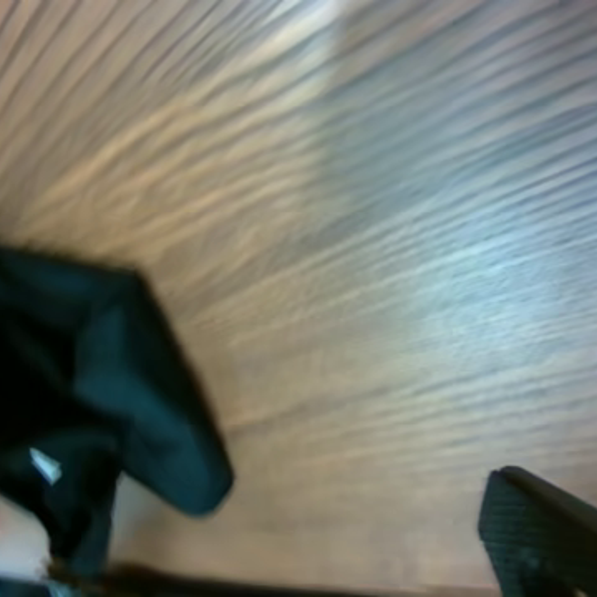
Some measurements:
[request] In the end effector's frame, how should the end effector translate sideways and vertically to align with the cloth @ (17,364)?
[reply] left by 13.1 cm, down by 9.8 cm
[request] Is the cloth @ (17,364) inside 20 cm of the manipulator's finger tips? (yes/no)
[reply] no
